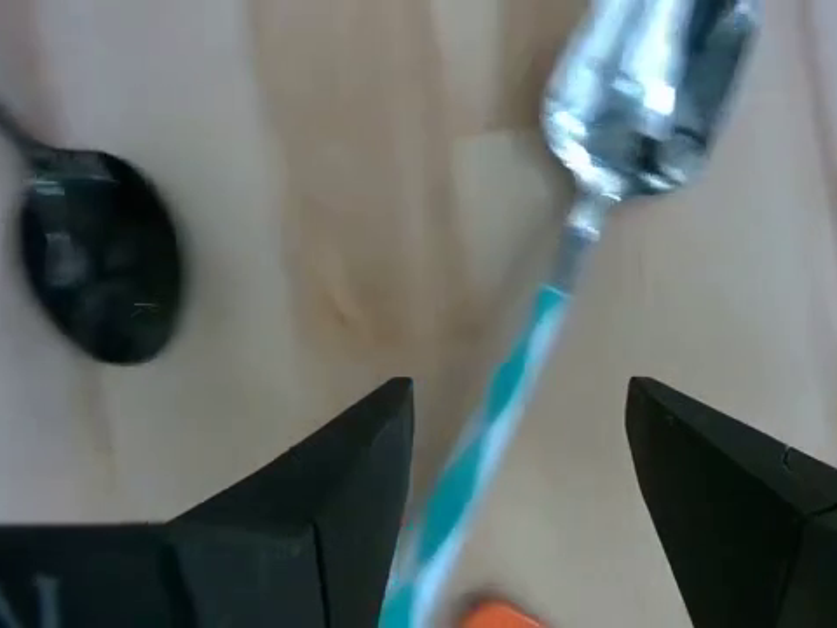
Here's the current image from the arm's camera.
<question>distance gripper fingertips→the spoon at pixel 96,236 (cm)? Answer in a sentence.</question>
<answer>The separation between the fingertips and the spoon at pixel 96,236 measures 9.5 cm.</answer>
